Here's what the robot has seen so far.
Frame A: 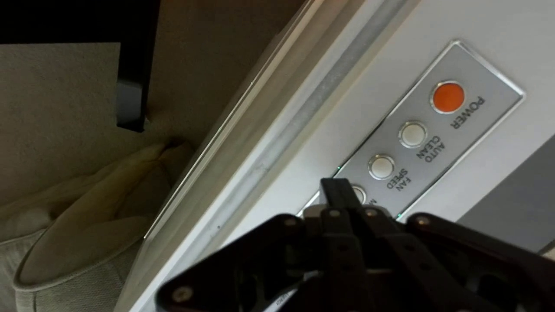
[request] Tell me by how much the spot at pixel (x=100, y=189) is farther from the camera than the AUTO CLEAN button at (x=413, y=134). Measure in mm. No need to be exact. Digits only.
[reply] 566
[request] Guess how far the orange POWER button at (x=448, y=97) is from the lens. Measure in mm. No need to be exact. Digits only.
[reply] 172
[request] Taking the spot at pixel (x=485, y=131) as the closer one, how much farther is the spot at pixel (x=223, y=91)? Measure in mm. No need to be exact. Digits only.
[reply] 834
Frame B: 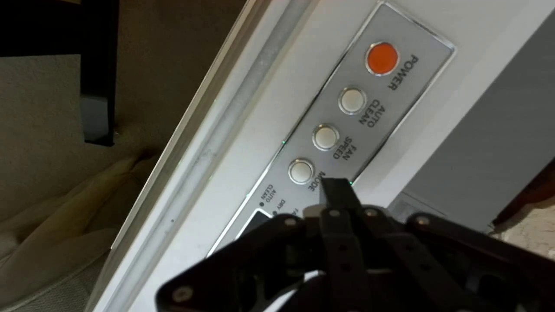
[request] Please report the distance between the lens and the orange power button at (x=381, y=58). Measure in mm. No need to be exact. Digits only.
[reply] 169
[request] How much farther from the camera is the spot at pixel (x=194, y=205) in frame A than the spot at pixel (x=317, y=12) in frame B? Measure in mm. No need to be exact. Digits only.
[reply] 105
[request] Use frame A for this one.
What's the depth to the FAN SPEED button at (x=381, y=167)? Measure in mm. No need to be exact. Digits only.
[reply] 189
